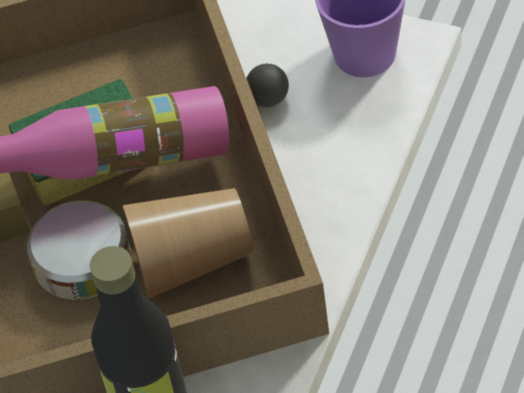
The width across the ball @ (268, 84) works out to 3 cm.
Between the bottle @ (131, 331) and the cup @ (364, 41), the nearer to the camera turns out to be the bottle.
